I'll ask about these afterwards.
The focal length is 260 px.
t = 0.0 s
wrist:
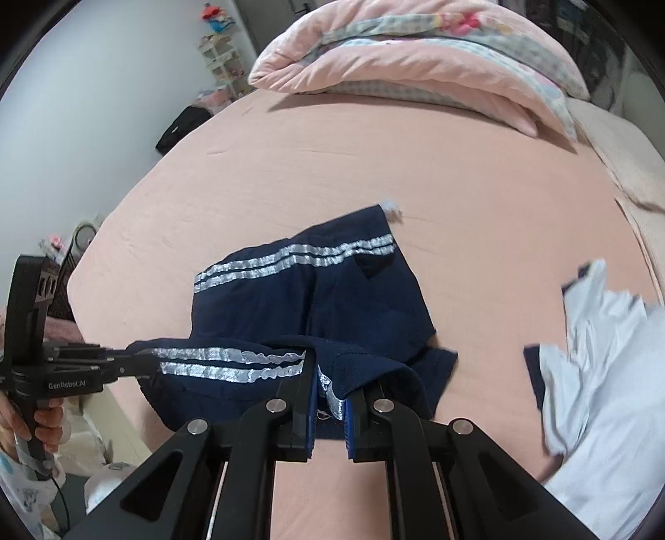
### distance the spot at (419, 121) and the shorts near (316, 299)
474 mm

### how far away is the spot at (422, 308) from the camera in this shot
249 mm

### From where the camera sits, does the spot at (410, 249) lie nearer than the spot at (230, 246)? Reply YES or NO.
YES

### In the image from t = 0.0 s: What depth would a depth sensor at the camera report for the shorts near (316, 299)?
280 mm

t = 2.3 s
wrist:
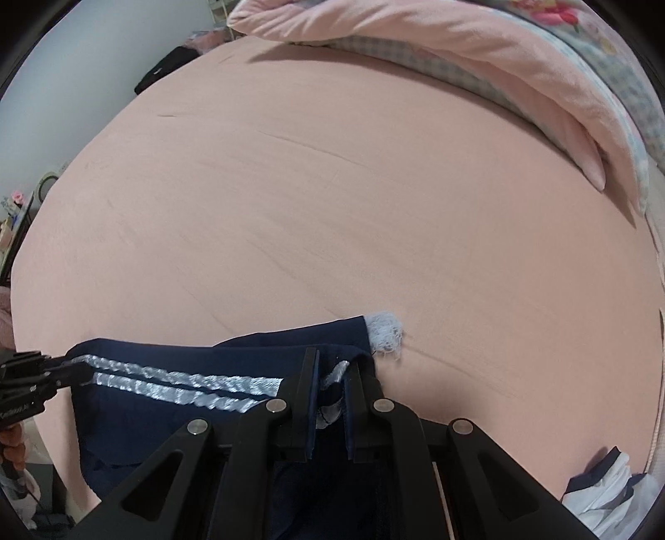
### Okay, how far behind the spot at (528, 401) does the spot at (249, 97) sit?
202 mm

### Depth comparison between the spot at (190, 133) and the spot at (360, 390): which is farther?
The spot at (190, 133)

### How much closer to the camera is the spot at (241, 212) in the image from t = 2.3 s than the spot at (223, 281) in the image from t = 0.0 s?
66 mm

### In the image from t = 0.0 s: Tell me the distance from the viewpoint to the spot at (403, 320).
244 mm

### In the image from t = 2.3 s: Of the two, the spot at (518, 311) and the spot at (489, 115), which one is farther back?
The spot at (489, 115)

